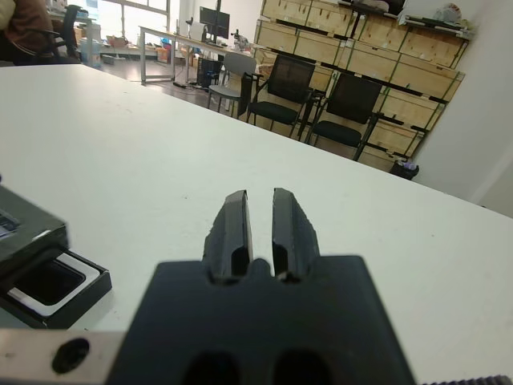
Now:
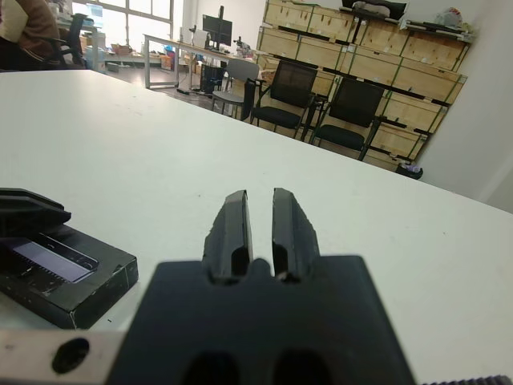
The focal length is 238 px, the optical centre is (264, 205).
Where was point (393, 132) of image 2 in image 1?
[390, 129]
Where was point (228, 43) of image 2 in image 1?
[226, 36]
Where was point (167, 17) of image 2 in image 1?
[163, 8]
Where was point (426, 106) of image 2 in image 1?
[424, 103]
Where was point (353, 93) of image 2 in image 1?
[351, 89]
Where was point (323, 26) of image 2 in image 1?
[321, 20]
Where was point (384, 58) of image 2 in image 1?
[382, 53]
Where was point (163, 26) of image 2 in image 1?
[160, 17]
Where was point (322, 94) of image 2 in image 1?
[320, 89]
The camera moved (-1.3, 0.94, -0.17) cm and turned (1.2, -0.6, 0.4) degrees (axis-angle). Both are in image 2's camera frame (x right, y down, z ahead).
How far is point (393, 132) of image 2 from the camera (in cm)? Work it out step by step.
Match in image 1: (390, 129)
Lens distortion: small
With the camera's turn undone = (390, 129) rotated by (-1.2, 0.6, -0.4) degrees = (392, 133)
Shift in x = 392 − 393 = -1 px, too small to triangulate
Depth by eye ≈ 260.0 cm
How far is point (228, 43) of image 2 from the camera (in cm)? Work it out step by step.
Match in image 1: (226, 36)
Lens distortion: small
With the camera's turn undone = (226, 36) rotated by (-1.2, 0.6, -0.4) degrees = (228, 44)
Shift in y = 44 − 43 = 1 px, too small to triangulate
Depth by eye ≈ 352.6 cm
